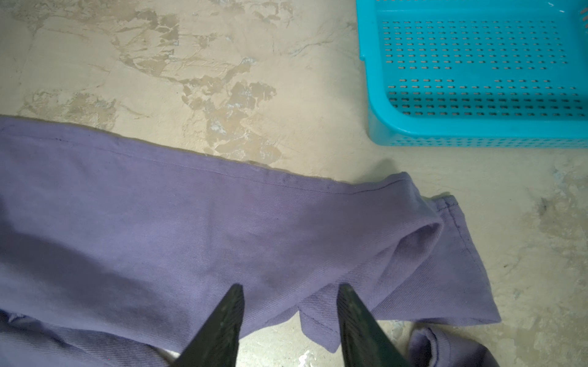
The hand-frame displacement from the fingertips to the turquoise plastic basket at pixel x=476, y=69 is 24.6 cm to the right, 9.0 cm up and 24.8 cm forward.
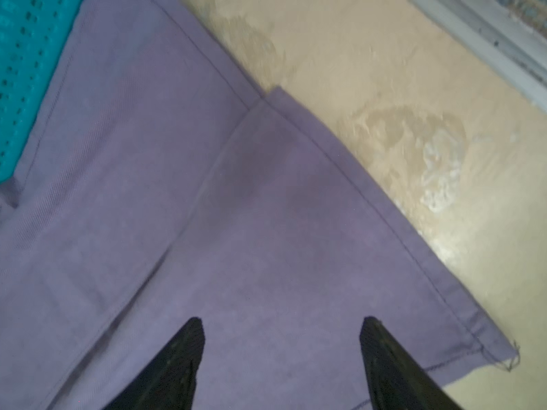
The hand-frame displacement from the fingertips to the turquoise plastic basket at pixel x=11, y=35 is 20.2 cm to the left, 11.6 cm up and 13.9 cm forward.
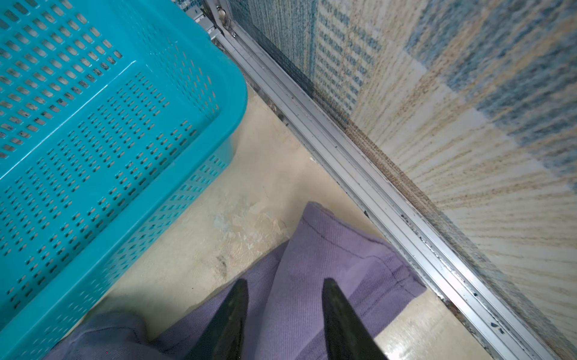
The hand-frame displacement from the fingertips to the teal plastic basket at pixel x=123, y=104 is 20.7 cm to the left, 5.2 cm up and 20.4 cm forward.
